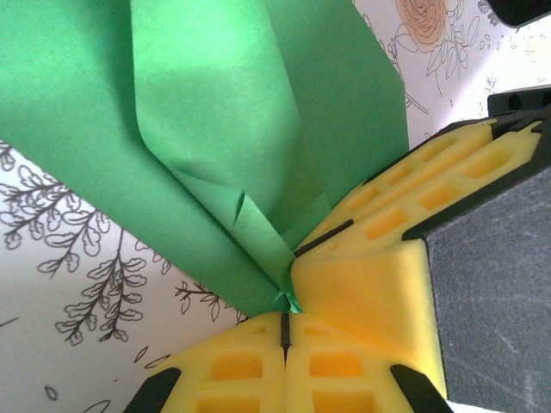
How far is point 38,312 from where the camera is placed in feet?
0.203

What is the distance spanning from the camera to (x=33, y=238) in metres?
0.061

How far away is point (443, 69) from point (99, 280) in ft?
0.521

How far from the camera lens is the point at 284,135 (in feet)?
0.277

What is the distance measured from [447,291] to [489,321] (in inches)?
0.40

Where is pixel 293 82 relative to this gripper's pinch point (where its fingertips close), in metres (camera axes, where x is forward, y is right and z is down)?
(0.003, 0.002, -0.070)

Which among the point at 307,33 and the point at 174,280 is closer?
the point at 174,280

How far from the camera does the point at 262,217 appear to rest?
8.4 cm

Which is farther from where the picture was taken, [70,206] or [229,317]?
[229,317]

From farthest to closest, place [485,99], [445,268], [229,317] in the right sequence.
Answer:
[485,99], [229,317], [445,268]

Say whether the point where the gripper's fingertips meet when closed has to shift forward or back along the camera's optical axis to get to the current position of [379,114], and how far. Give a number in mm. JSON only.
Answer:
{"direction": "forward", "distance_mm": 28}

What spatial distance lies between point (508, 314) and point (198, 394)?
57 mm

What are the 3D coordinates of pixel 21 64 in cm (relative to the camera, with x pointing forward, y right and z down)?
(5.9, -4.5, -2.5)

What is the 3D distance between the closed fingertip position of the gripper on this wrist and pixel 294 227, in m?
0.029

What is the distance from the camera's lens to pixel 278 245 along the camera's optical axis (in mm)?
87

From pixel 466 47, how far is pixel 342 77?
0.096m

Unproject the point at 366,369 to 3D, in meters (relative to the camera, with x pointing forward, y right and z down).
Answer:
(0.064, 0.017, 0.031)

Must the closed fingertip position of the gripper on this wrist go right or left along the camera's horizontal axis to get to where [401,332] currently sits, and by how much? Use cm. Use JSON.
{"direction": "right", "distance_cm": 2.2}

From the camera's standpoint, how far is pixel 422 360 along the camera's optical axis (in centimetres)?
6.5

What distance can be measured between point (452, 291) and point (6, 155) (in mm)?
83

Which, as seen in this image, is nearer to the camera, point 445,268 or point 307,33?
point 445,268

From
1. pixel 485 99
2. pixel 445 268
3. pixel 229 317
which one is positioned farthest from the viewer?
pixel 485 99

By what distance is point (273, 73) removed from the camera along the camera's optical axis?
7.7 cm

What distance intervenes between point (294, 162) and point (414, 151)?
0.043m

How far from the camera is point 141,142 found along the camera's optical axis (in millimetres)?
71

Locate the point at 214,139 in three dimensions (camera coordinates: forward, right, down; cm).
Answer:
(7.3, -1.4, -1.5)

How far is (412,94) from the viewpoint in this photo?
0.135 meters
